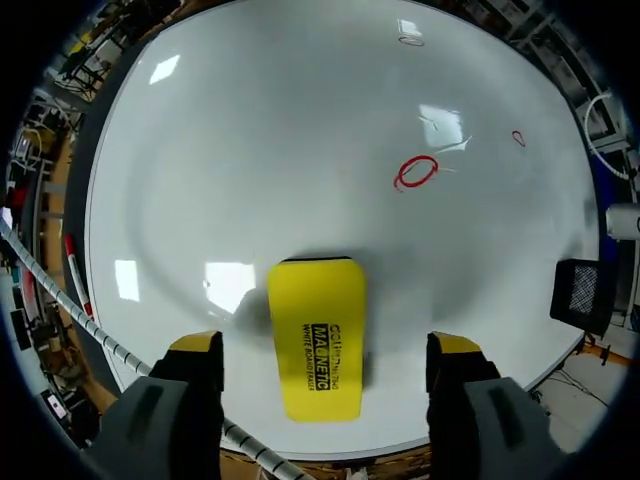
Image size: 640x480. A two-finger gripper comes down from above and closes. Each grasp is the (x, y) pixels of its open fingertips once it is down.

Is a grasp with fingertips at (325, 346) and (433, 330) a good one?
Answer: No

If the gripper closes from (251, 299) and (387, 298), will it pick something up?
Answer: Yes

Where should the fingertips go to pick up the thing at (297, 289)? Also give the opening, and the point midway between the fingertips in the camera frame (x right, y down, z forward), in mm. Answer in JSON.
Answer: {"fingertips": [[265, 342], [375, 340]], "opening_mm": 70, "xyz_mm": [-3, 62, 121]}

